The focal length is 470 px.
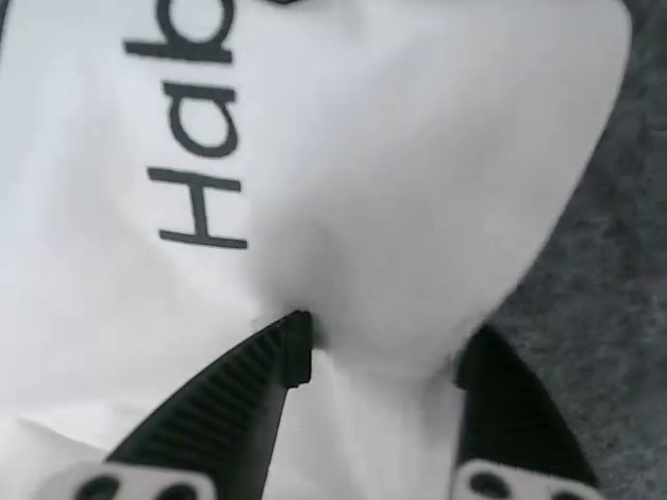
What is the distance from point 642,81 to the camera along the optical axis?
0.097 m

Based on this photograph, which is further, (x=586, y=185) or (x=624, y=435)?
(x=624, y=435)

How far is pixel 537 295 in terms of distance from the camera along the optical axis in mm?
120

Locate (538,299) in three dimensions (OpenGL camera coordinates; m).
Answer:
(0.053, -0.014, -0.120)

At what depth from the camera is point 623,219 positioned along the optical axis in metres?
0.110

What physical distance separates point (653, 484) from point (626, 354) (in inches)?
2.07

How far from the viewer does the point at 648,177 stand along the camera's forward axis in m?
0.105

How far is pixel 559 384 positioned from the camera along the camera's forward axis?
131mm

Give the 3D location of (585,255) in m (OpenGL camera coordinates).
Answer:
(0.062, -0.002, -0.114)

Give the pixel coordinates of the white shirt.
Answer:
[365,156]

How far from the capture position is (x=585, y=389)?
13.1cm

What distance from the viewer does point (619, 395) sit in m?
0.131

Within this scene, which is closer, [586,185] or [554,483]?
[554,483]

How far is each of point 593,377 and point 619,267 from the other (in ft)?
0.111

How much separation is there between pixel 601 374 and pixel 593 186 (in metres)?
0.054

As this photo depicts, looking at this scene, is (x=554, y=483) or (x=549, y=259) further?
(x=549, y=259)

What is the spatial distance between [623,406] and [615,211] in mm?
60

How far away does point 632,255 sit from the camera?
11.3 cm
